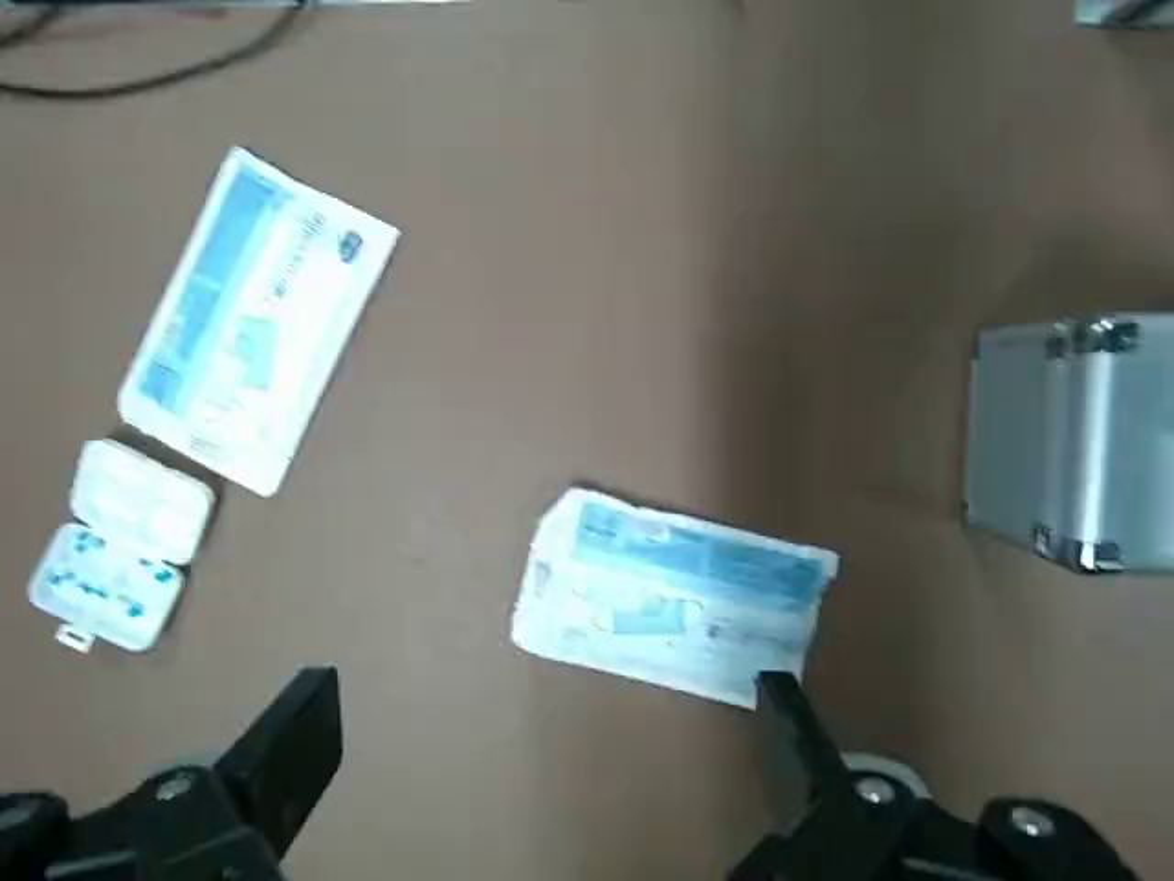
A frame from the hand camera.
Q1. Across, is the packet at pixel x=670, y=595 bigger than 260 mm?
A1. No.

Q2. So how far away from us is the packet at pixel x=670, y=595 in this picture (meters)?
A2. 0.578 m.

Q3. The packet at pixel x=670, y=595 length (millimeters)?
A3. 243 mm.

